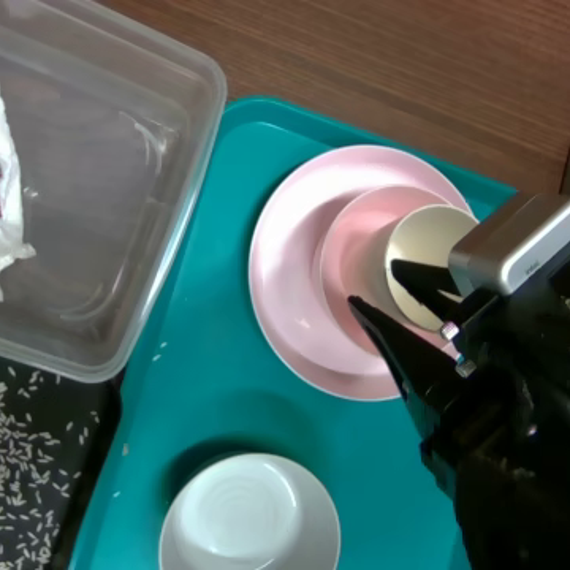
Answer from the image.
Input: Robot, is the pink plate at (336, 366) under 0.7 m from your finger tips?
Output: yes
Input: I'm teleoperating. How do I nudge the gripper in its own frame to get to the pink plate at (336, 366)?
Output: right 0.091 m / down 0.149 m / forward 0.247 m
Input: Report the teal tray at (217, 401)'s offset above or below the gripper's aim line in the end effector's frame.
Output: down 0.169 m
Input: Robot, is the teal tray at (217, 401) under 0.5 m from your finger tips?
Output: yes
